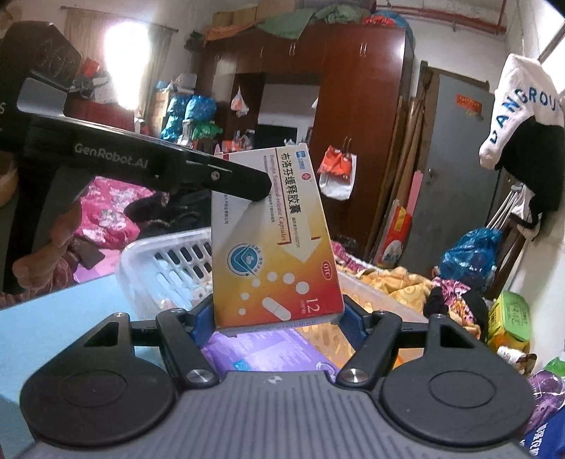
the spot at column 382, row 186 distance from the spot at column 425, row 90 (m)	1.21
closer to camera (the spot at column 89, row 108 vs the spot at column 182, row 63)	spot at column 89, row 108
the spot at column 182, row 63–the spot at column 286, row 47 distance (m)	1.74
